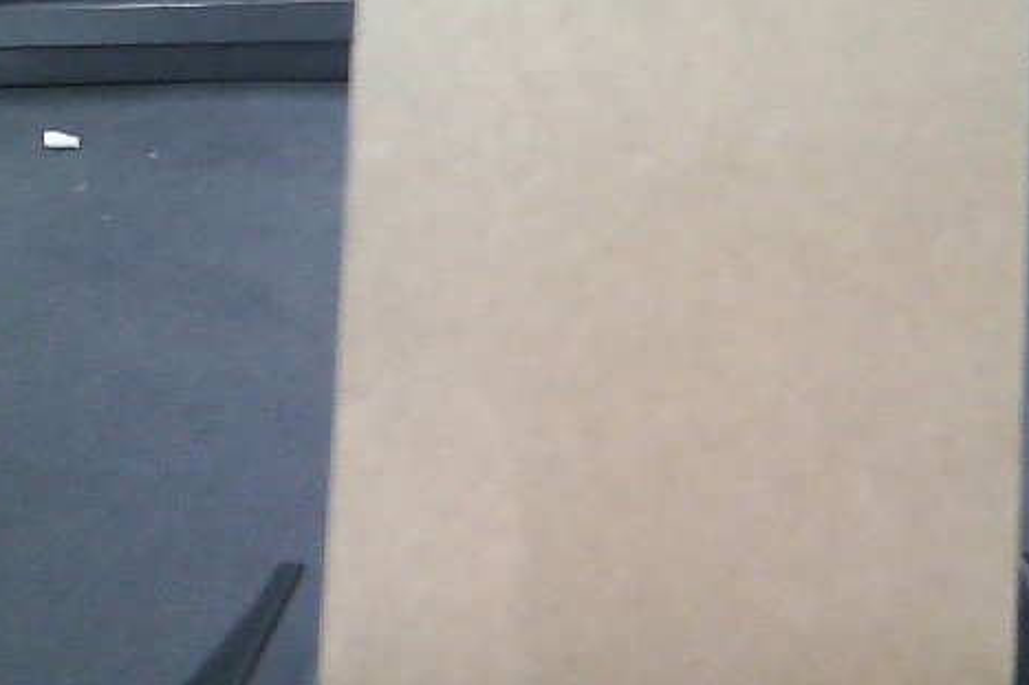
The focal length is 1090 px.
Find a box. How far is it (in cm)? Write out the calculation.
Position in the image: (684, 283)
Opposite edges: (337, 359), (1020, 381)
Span in pixels = √((1020 − 337)² + (381 − 359)²) = 683 px
Physical span ≈ 5.4 cm
Distance from the camera = focal length × physical span ÷ span in pixels = 1090 × 5.4 ÷ 683 = 8.6 cm
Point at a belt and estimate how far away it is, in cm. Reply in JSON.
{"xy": [142, 327], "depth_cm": 72.2}
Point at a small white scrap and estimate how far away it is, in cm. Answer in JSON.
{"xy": [60, 139], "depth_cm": 98.1}
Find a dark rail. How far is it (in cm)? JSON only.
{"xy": [142, 31], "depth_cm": 105.7}
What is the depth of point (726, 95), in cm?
8.6
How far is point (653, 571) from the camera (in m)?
0.085
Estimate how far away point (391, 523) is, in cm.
8.6
